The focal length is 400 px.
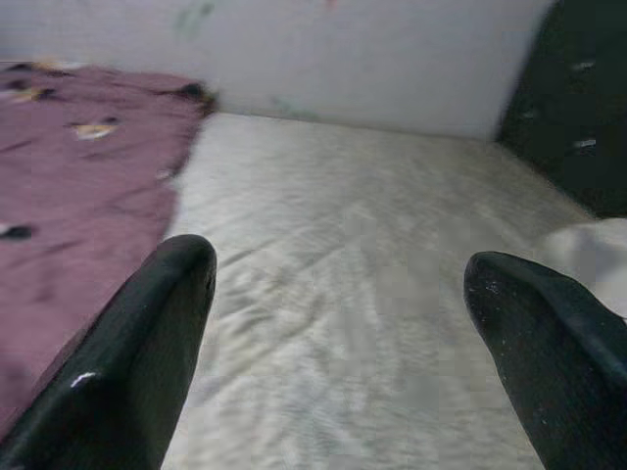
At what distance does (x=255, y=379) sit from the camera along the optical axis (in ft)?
1.69

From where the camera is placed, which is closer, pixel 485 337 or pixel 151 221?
pixel 485 337

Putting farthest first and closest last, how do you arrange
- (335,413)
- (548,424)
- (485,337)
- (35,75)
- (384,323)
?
(35,75) → (384,323) → (335,413) → (485,337) → (548,424)

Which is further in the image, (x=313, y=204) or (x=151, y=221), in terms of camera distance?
(x=313, y=204)

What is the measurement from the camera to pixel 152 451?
71mm

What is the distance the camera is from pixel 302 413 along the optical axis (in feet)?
1.59

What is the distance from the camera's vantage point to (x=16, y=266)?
58.3cm

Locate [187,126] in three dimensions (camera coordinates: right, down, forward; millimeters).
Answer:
(-355, -297, 1100)

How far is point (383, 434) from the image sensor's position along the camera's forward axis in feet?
1.56

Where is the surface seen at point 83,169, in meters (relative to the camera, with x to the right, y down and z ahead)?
(-0.491, -0.137, 0.840)

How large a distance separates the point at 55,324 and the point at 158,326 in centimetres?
53.3

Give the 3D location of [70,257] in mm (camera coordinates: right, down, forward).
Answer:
(-382, 35, 617)

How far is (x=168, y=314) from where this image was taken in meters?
0.07

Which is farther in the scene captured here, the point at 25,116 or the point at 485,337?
the point at 25,116

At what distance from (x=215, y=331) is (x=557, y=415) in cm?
54.5

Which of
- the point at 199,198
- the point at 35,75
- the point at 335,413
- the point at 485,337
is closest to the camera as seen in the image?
the point at 485,337

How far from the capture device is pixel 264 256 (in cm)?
72.8

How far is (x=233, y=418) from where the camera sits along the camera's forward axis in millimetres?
467

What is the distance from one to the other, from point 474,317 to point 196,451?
1.406 ft

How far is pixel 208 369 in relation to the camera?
0.52 meters

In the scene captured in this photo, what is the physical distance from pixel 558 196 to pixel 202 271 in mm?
1308

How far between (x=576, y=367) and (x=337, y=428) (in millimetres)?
462

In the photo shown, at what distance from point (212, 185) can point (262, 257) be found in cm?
27.9
